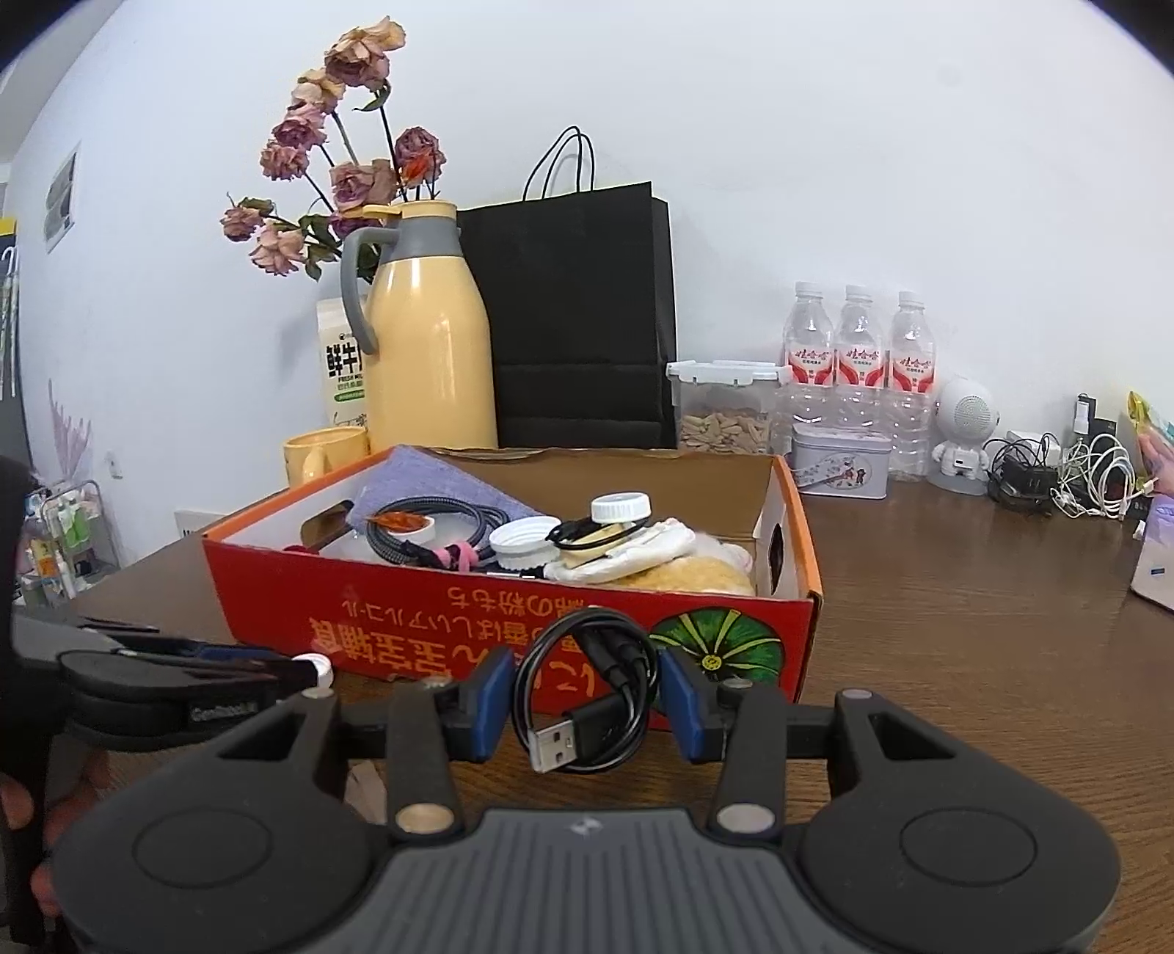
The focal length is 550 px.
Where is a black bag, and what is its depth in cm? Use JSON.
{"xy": [572, 273], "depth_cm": 55.9}
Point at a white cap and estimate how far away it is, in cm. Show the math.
Pixel: (613, 508)
Opposite edges: (591, 510), (650, 505)
Size in pixels = √((650 - 591)² + (510 - 505)²) = 59 px
Physical size ≈ 3.0 cm
Distance from the camera = focal length · physical size / size in pixels = 550 · 3.0 / 59 = 28.0 cm
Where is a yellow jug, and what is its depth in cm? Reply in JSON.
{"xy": [422, 336], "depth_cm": 48.6}
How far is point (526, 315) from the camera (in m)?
0.597
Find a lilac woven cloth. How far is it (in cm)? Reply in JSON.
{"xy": [409, 472], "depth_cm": 39.5}
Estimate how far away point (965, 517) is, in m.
0.461
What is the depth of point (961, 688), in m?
0.227
